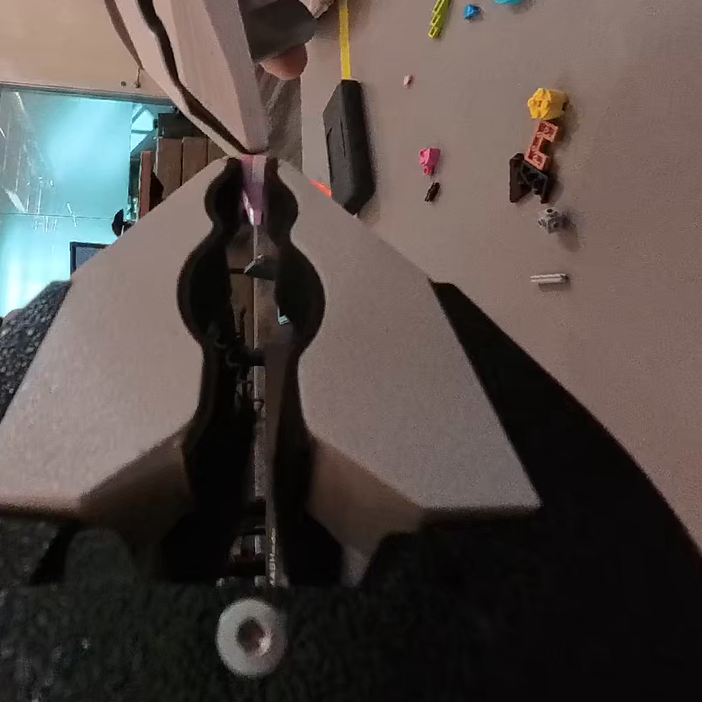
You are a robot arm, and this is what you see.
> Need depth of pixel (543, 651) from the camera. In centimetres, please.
~5.9 cm
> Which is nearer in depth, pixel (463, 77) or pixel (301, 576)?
Pixel (463, 77)
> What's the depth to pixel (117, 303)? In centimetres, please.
~8.6 cm
